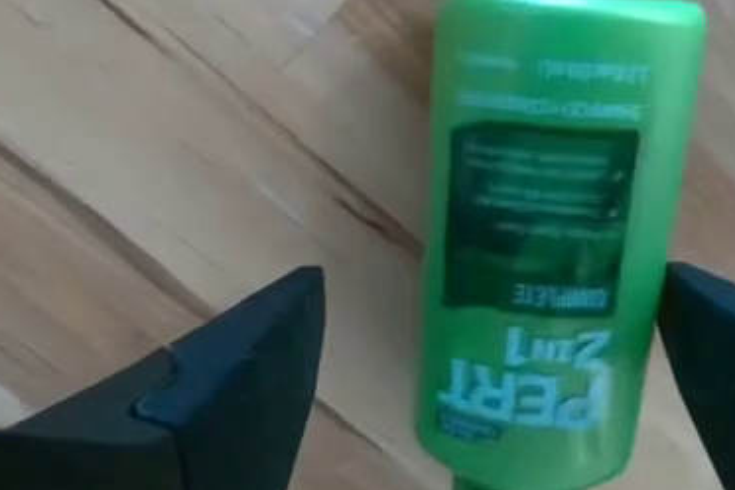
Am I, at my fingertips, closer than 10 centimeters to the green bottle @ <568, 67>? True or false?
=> true
